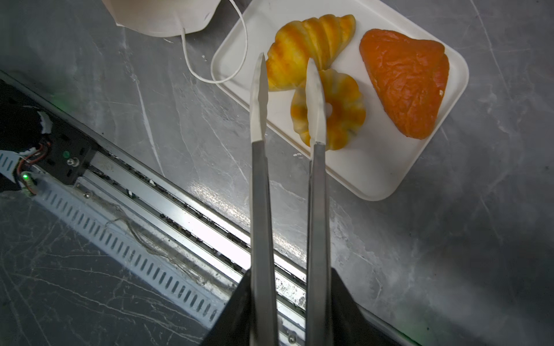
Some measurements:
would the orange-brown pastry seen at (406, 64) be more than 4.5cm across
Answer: Yes
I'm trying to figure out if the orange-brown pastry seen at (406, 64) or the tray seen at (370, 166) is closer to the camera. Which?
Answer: orange-brown pastry
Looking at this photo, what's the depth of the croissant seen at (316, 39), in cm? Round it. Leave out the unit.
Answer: 23
